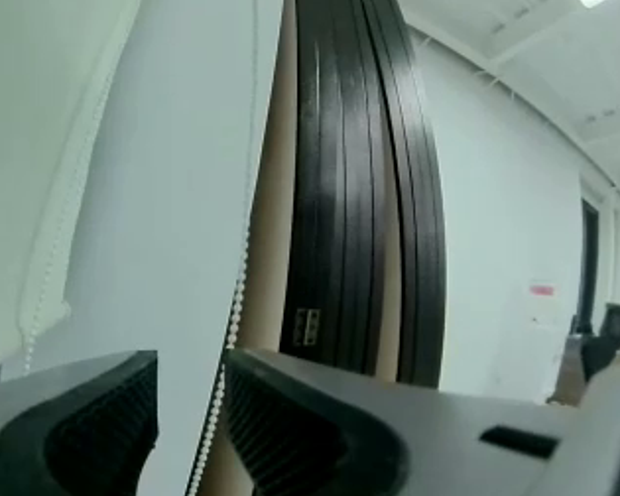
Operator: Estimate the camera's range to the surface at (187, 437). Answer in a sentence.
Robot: From the look of it, the surface at (187, 437) is 12.2 inches from the camera.
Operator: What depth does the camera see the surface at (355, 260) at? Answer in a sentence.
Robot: The distance from the camera to the surface at (355, 260) is 23.9 inches.
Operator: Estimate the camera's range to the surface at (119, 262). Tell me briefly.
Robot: The depth of the surface at (119, 262) is 10.3 inches.
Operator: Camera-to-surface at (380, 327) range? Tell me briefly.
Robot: The depth of the surface at (380, 327) is 25.5 inches.
